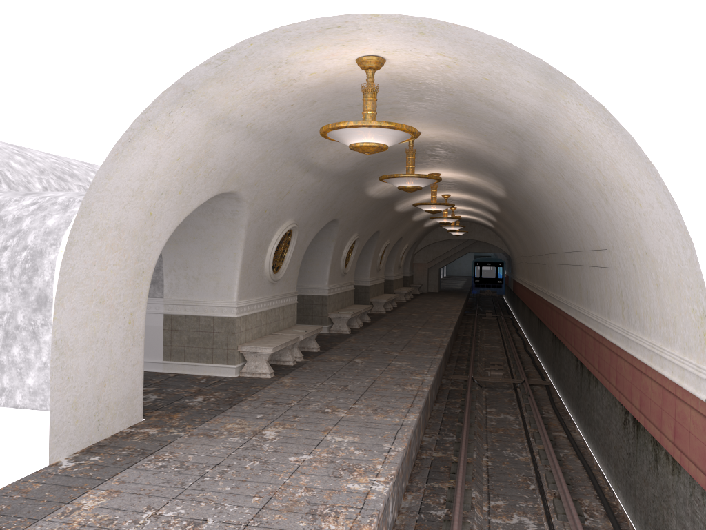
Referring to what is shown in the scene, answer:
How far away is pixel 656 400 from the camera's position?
5991 mm

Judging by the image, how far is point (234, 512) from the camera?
4754 millimetres

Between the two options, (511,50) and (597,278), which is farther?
(597,278)

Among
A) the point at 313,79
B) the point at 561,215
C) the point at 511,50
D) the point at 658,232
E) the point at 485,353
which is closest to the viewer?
the point at 511,50

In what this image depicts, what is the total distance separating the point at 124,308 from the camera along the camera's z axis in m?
6.79

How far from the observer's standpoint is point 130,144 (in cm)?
570

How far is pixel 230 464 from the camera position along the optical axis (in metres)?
5.84

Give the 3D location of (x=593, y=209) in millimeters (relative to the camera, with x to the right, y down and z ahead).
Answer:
(2906, -669, 7373)

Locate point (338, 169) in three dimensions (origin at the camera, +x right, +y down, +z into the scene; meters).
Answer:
(-0.26, -1.73, 11.10)

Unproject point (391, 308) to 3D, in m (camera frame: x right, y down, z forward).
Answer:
(1.46, 1.64, 23.32)

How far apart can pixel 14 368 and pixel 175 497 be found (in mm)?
3886

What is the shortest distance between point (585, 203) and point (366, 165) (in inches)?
201

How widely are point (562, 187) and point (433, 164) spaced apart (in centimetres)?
504

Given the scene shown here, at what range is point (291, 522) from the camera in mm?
4596

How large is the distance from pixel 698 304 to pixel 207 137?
16.4 feet

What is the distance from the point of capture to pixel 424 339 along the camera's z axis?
595 inches

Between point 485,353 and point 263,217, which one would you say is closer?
point 263,217

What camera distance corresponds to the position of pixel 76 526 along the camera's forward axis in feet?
14.6

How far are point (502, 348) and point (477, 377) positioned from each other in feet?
23.0

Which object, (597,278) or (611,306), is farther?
(597,278)

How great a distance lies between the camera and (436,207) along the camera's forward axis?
46.7ft

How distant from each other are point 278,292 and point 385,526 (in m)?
7.16

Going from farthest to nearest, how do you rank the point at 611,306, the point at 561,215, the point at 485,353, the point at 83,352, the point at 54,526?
the point at 485,353
the point at 561,215
the point at 611,306
the point at 83,352
the point at 54,526
